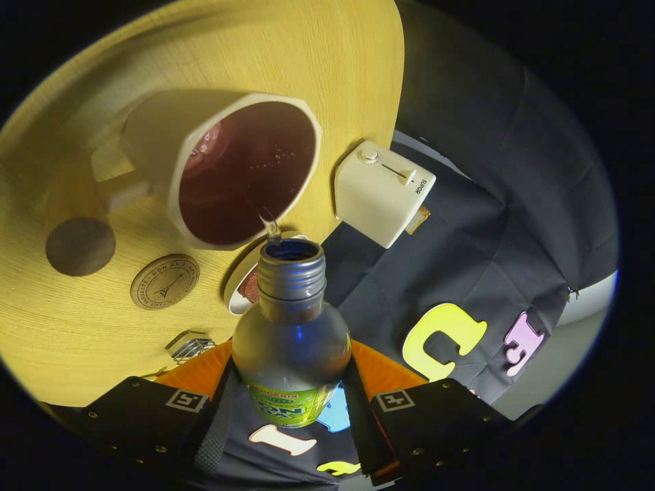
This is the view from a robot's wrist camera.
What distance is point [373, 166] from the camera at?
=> 0.376 m
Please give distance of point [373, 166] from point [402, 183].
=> 0.063 m
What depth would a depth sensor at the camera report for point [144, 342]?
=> 0.233 m
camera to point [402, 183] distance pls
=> 0.364 m
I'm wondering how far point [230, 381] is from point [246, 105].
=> 0.140 m
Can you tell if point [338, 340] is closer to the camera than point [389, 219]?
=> Yes
